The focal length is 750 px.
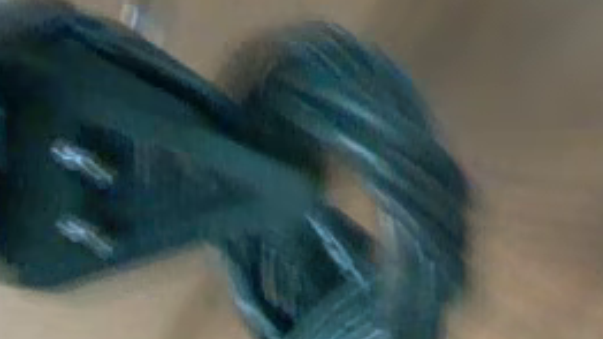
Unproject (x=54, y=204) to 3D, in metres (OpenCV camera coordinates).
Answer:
(-0.063, 0.010, 0.211)

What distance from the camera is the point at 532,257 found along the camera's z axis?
0.372 metres

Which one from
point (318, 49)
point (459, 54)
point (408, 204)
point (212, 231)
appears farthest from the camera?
point (459, 54)

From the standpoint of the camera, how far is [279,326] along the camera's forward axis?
22.5 cm

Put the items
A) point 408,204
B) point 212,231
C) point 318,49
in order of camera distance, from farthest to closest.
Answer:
point 212,231
point 318,49
point 408,204

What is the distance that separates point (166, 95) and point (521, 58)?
363 millimetres

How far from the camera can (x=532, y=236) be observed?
38.3cm

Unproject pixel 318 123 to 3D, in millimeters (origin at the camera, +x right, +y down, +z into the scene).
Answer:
(5, -11, 191)

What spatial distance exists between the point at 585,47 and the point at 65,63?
13.54 inches

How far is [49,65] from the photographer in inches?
7.88

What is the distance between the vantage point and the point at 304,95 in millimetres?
194

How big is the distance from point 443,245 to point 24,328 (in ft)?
2.738

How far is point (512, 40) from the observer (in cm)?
54.7

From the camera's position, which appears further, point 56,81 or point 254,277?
point 254,277

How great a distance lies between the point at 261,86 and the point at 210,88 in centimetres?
2.1

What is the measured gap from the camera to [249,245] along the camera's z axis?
23.0cm

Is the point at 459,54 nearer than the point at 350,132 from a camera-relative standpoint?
No

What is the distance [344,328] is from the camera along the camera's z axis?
0.196 meters

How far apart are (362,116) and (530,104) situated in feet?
1.055

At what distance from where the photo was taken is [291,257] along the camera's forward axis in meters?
0.226

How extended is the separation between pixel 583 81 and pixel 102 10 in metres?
0.588

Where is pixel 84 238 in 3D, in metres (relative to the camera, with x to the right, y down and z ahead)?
(-0.057, 0.019, 0.214)

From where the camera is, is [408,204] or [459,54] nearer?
[408,204]
